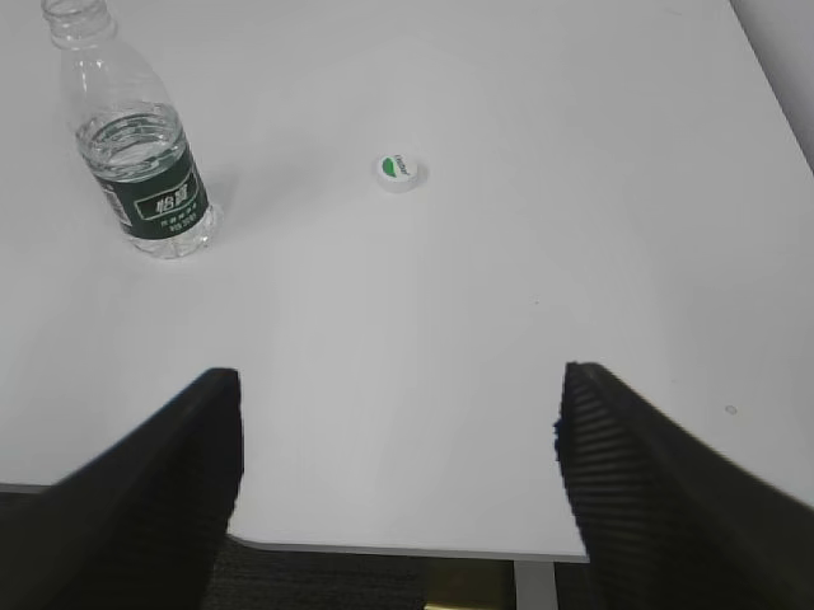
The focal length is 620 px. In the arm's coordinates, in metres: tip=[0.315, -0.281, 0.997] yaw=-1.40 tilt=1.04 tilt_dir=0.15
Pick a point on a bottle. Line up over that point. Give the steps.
Bottle: at (134, 145)
Spot straight below the gripper: (379, 603)
Gap right in the image ≈ -0.141 m
Gap up in the image ≈ 0.220 m
Image right, in the arm's axes = (cos(yaw), sin(yaw)) = (cos(-1.40), sin(-1.40)) = (0.170, -0.985)
Image up, in the arm's axes = (-sin(yaw), cos(yaw)) = (0.985, 0.170)
Move = gap right × image right + gap up × image up = -0.141 × (0.170, -0.985) + 0.220 × (0.985, 0.170) = (0.193, 0.176) m
New position = tip + move = (0.315, -0.281) + (0.193, 0.176) = (0.508, -0.105) m
Distance to move = √(0.193² + 0.176²) = 0.261 m
Lined up before the move (within 0.02 m)? 0.261 ≥ 0.02, so no
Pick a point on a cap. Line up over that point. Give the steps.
Cap: at (398, 170)
Spot straight below the gripper: (379, 603)
Gap right in the image ≈ 0.012 m
Gap up in the image ≈ 0.283 m
Image right, in the arm's axes = (cos(yaw), sin(yaw)) = (cos(-1.40), sin(-1.40)) = (0.170, -0.985)
Image up, in the arm's axes = (-sin(yaw), cos(yaw)) = (0.985, 0.170)
Move = gap right × image right + gap up × image up = 0.012 × (0.170, -0.985) + 0.283 × (0.985, 0.170) = (0.281, 0.036) m
New position = tip + move = (0.315, -0.281) + (0.281, 0.036) = (0.596, -0.245) m
Distance to move = √(0.281² + 0.036²) = 0.283 m
Lined up before the move (within 0.02 m)? 0.283 ≥ 0.02, so no
